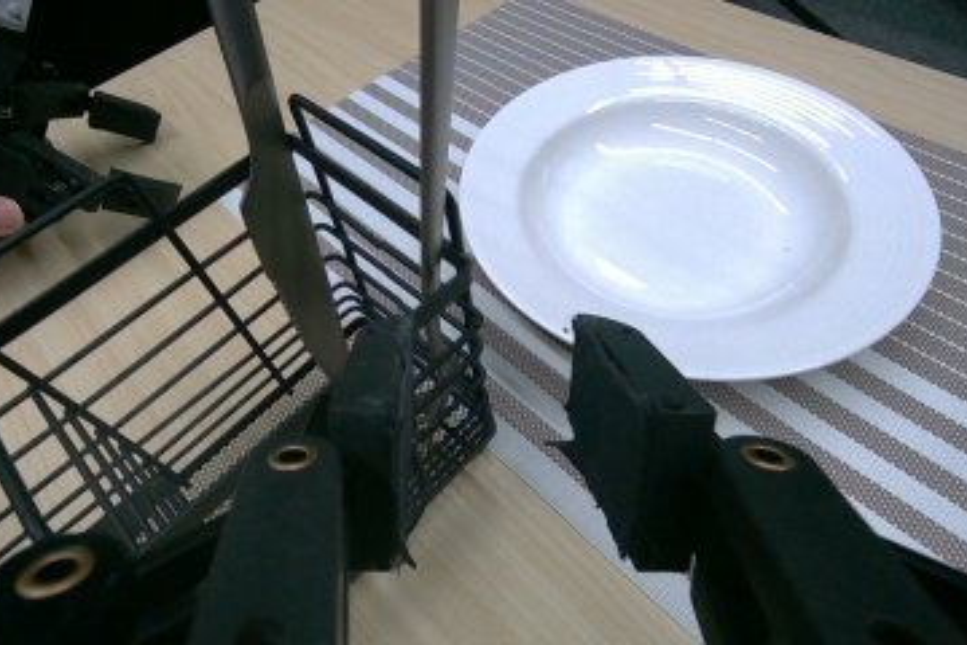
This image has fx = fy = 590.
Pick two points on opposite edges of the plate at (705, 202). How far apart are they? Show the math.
Physical size ≈ 20.8 cm
Edges: (471, 148), (930, 282)
Apparent size = √((930 - 471)² + (282 - 148)²) = 478 px
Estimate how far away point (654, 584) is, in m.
0.212
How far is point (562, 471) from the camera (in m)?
0.240
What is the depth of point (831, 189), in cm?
27.8
